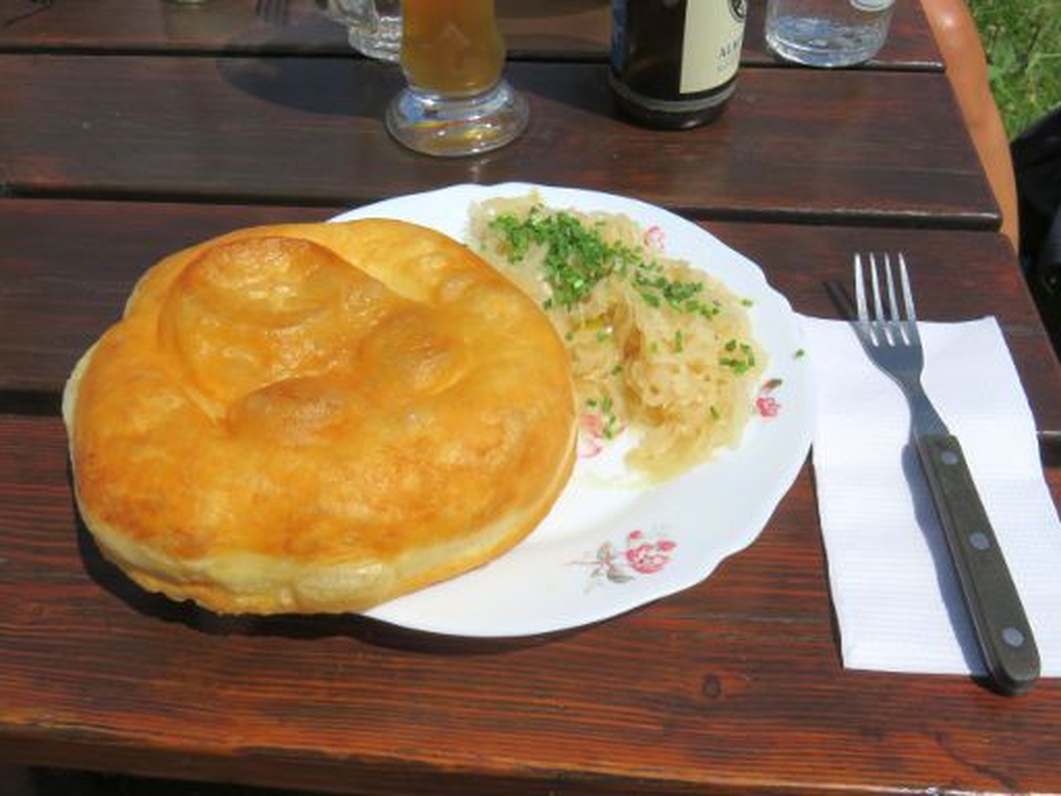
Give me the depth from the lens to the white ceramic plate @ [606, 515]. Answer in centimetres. Roughly 60.8 centimetres.
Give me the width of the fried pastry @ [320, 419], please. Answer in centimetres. Roughly 18.9 centimetres.
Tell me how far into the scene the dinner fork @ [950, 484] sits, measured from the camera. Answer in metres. Roughly 0.612 metres.
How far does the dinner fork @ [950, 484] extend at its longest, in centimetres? Roughly 18.3 centimetres.
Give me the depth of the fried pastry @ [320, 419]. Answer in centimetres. Roughly 55.6 centimetres.
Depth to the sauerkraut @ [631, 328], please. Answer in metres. Roughly 0.676 metres.
